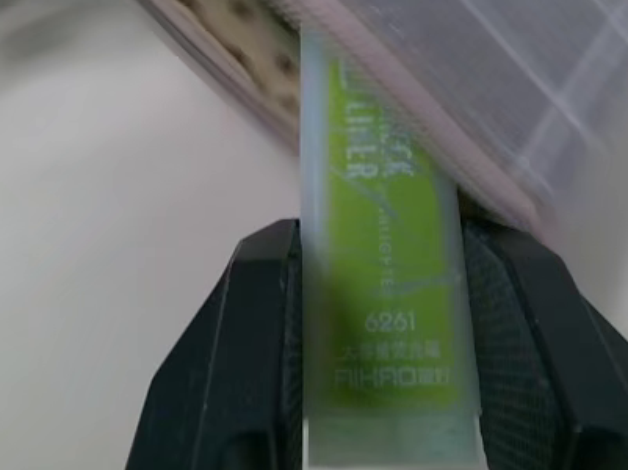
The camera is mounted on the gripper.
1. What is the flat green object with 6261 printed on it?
A highlighter
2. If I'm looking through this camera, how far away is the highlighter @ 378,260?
approximately 86 mm
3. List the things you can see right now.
A highlighter, a zippered pouch, gripper fingers, a white surface
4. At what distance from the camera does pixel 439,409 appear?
approximately 82 mm
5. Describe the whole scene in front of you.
My two dark gripper fingers are on either side of a highlighter with a bright green label. Part of a zippered pouch with a sheer panel and a spotted lining is at the top. A plain white surface fills the background, and the picture is a bit blurry.
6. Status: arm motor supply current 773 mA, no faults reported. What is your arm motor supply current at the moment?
773 mA
